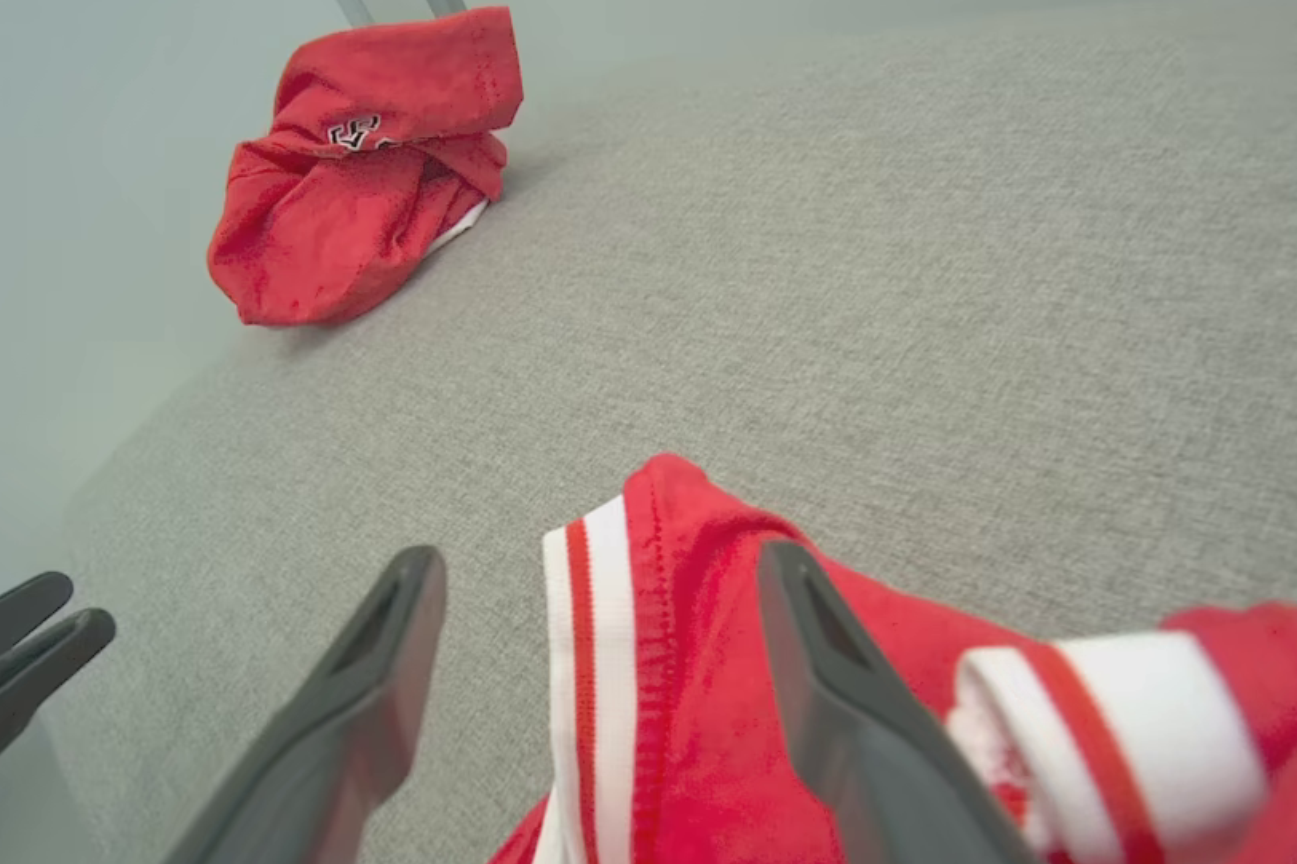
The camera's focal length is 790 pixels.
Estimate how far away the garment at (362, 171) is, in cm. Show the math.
Actual size ≈ 13.1 cm
Edges: (226, 194), (503, 149)
Size in the image = √((503 - 226)² + (194 - 149)²) = 281 px
Distance = focal length × actual size / size in the image = 790 × 13.1 / 281 = 36.8 cm
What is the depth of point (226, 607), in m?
0.280
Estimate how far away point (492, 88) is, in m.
0.348
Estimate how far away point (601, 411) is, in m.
0.240
